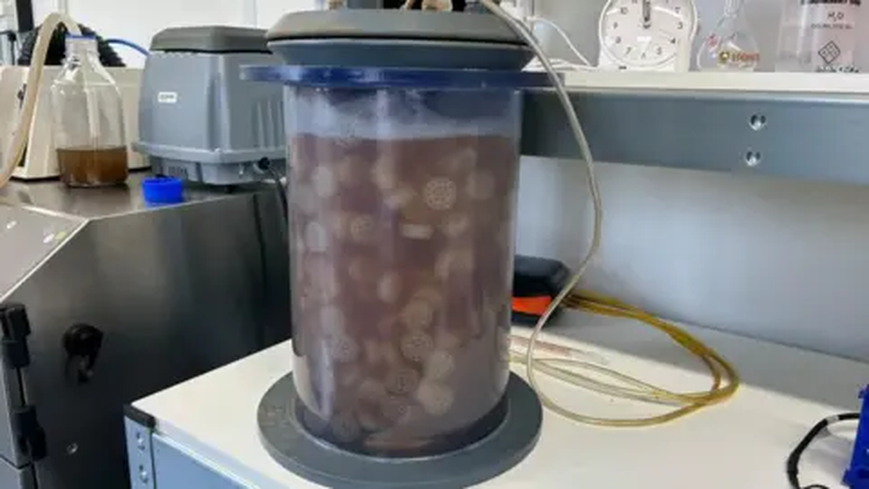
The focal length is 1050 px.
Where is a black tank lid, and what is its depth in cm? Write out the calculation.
Location: (399, 40)
Edge pixels: (267, 35), (533, 53)
Size in the image = √((533 - 267)² + (53 - 35)²) = 267 px
Real size ≈ 24.8 cm
Distance = focal length × real size / size in the image = 1050 × 24.8 / 267 = 97.5 cm
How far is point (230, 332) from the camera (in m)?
1.450
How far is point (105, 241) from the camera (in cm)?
128.1
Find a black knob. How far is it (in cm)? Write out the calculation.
Location: (82, 352)
Edge pixels: (78, 383), (85, 325)
Size in the image = √((85 - 78)² + (383 - 325)²) = 58 px
Real size ≈ 7.0 cm
Distance = focal length × real size / size in the image = 1050 × 7.0 / 58 = 126.7 cm
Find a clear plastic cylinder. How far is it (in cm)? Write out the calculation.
Location: (402, 265)
Edge pixels: (399, 453), (402, 91)
Size in the image = √((402 - 399)² + (453 - 91)²) = 362 px
Real size ≈ 36.0 cm
Distance = focal length × real size / size in the image = 1050 × 36.0 / 362 = 104.4 cm
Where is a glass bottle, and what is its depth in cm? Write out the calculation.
Location: (87, 120)
Edge pixels: (78, 37), (96, 185)
Size in the image = √((96 - 78)² + (185 - 37)²) = 149 px
Real size ≈ 22.1 cm
Distance = focal length × real size / size in the image = 1050 × 22.1 / 149 = 155.7 cm
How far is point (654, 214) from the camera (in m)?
1.473
